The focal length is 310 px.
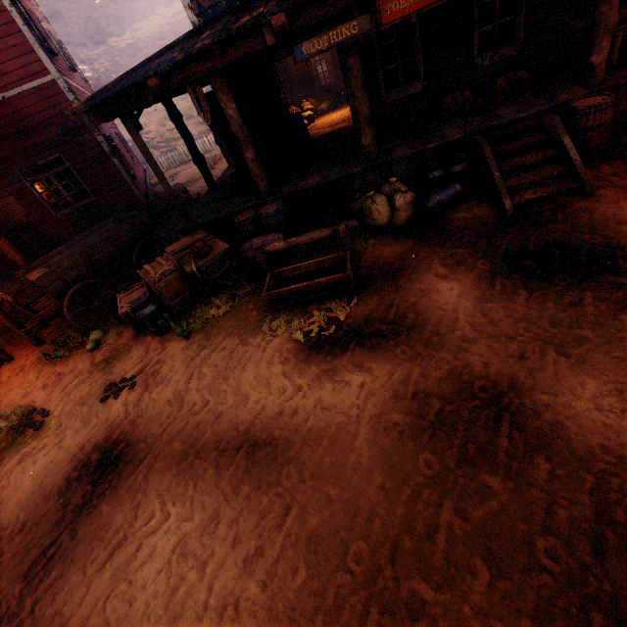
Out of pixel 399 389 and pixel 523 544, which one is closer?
pixel 523 544

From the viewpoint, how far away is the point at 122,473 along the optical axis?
4.02 metres

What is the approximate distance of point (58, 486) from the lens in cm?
421

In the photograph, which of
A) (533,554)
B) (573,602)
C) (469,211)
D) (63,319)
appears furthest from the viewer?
(63,319)

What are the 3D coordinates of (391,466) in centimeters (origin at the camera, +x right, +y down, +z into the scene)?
(75, 147, 301)

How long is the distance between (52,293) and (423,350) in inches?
286

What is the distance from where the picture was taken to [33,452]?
4879 mm

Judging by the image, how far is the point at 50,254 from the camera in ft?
24.7

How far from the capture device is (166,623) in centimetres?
268

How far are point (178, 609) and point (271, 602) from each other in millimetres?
879

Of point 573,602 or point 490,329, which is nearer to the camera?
point 573,602

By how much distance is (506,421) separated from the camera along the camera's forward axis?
2.95m

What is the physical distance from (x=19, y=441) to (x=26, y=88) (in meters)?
9.96

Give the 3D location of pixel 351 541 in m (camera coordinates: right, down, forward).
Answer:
(0.32, 1.94, 2.67)

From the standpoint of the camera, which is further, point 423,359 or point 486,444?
point 423,359

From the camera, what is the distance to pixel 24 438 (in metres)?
5.22

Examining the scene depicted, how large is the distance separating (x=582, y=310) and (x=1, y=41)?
14.4 metres

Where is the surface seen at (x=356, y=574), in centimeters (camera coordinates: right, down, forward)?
(34, 208, 250)

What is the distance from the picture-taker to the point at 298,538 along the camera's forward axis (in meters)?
2.82

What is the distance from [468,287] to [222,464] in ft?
13.0

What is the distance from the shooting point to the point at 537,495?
2.48 metres

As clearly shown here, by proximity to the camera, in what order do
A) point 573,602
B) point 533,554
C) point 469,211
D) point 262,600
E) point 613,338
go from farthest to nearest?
1. point 469,211
2. point 613,338
3. point 262,600
4. point 533,554
5. point 573,602

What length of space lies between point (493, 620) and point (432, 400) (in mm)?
1694
